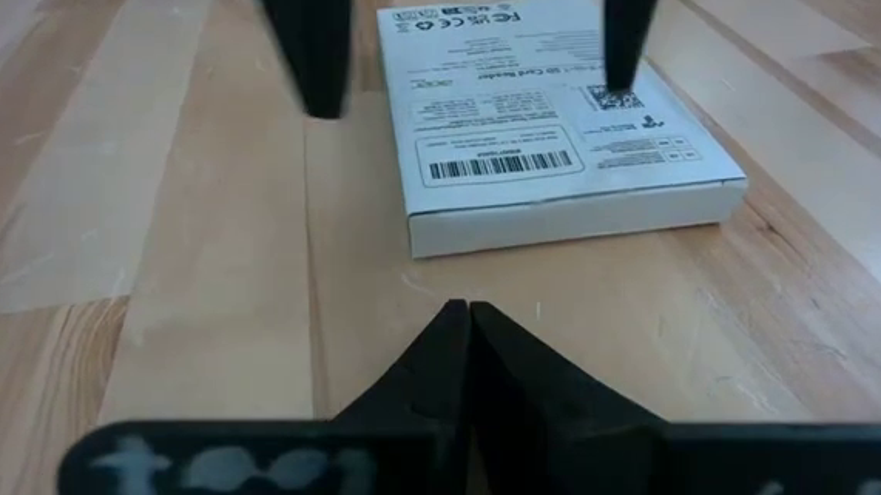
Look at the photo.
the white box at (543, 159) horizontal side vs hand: right
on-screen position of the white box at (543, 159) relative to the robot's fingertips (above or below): above
